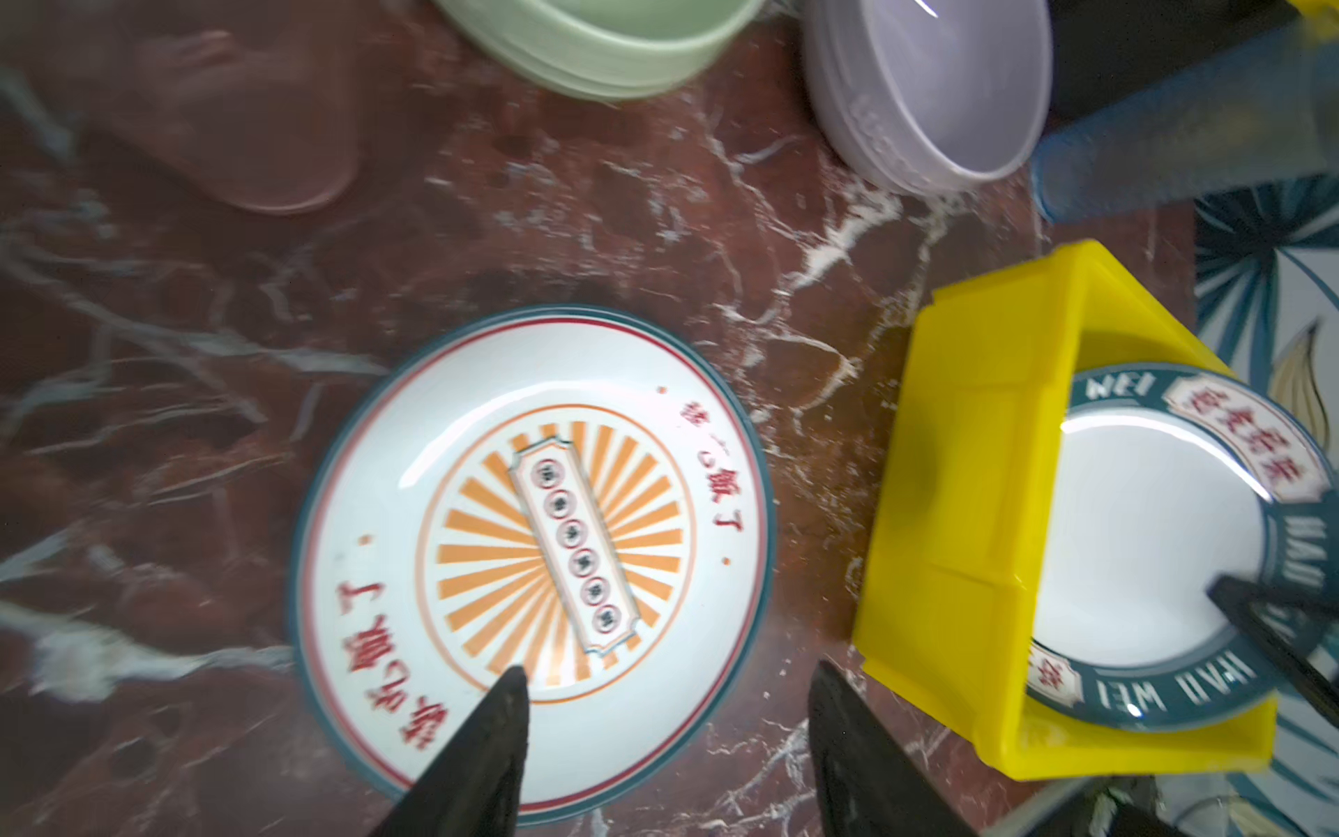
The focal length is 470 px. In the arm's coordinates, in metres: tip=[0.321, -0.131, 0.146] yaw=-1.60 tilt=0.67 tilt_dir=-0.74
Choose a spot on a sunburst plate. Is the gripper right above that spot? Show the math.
Sunburst plate: pixel (535, 552)
Spot straight below the gripper: (532, 549)
Offset right in the picture ≈ 0.002 m
Offset up in the picture ≈ -0.002 m
Picture right, in the arm's axes = (cos(yaw), sin(yaw)) = (cos(-1.60), sin(-1.60)) = (-0.029, -1.000)
Picture up, in the arm's axes = (-sin(yaw), cos(yaw)) = (1.000, -0.029)
Move = offset right × picture right + offset up × picture up = 0.002 × (-0.029, -1.000) + (-0.002) × (1.000, -0.029) = (-0.002, -0.002) m
New position = tip + move = (0.321, -0.131) + (-0.002, -0.002) = (0.319, -0.133) m
Distance to move = √((-0.002)² + (-0.002)²) = 0.003 m
Lined up (within 0.02 m)? 0.003 < 0.02, so yes
